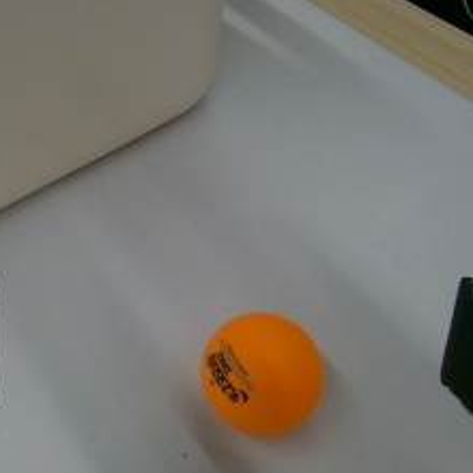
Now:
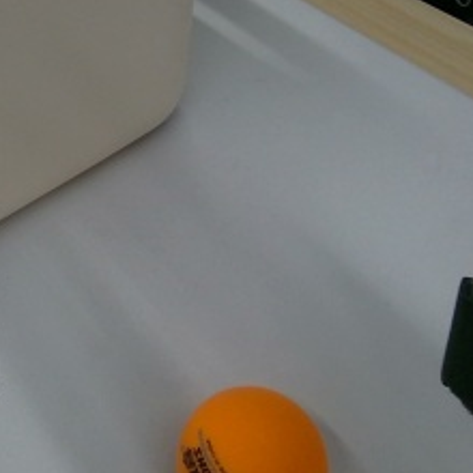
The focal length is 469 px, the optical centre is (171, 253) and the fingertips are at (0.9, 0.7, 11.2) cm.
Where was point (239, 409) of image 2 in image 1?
[254, 325]
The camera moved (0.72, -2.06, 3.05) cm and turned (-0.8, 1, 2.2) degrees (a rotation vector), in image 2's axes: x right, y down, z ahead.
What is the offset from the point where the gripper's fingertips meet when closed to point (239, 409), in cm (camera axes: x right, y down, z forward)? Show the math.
Same point in image 1: (254, 325)
Lens distortion: small
Without the rotation = (254, 325) rotated by (0.8, -1, -2.2) degrees = (248, 315)
Parallax in y = 315 − 409 = -94 px
Pixels from centre = 315 − 253 = 62 px
Depth = (focal length × move down − pixels from centre × move ahead) ÷ parallax = (469 × (-2.06) − 62 × 3.05) ÷ (-94) = (-966.14 − 189.1) ÷ (-94) = -1155.24 ÷ (-94) = 12.3 cm
Right of the camera = (x − centre x) × depth ÷ focal length = (239 − 171) × 12.3 ÷ 469 = 1.8 cm
Down from the camera = (y − centre y) × depth ÷ focal length = (409 − 253) × 12.3 ÷ 469 = 4.1 cm
Offset = (right, down, depth) − fingertips = (1.8, 4.1, 12.3) − (0.9, 0.7, 11.2) = (0.9, 3.4, 1.1) cm
Between the fingers? no
